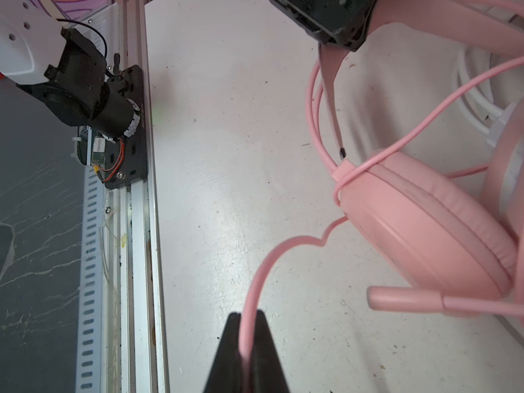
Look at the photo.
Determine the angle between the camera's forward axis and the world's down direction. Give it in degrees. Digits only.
21

